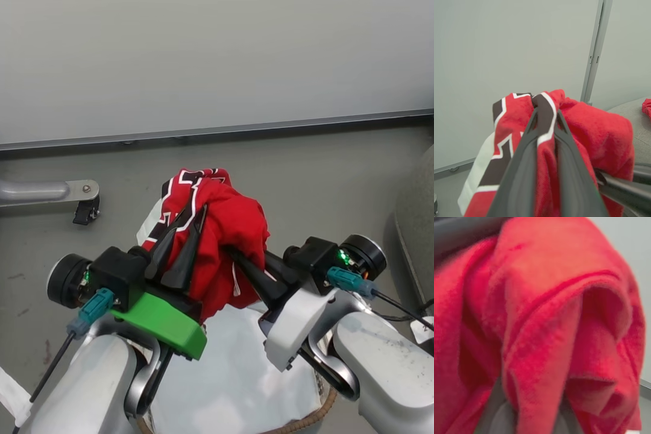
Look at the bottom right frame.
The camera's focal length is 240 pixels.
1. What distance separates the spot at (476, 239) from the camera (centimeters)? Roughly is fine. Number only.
9
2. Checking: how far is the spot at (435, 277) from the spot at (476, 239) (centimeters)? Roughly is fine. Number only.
2
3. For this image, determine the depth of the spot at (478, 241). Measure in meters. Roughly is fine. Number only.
0.09
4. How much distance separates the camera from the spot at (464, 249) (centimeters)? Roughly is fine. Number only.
9
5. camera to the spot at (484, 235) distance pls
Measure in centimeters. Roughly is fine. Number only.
9
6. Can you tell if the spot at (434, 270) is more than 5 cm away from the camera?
Yes
